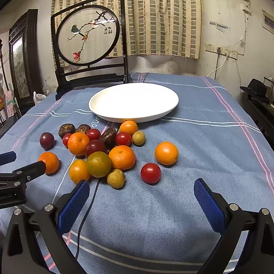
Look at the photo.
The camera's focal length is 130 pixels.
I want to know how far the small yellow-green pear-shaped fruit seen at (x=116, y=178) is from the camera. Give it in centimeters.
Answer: Roughly 17.4 cm
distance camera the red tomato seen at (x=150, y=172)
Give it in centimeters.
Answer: Roughly 17.3 cm
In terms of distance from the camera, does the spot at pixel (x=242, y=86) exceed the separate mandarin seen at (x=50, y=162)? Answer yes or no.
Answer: Yes
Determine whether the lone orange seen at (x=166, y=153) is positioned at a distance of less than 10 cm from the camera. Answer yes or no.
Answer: No
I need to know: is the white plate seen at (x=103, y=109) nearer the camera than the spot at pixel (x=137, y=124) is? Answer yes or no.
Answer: No
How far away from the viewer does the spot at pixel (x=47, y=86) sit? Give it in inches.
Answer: Roughly 52.0 in
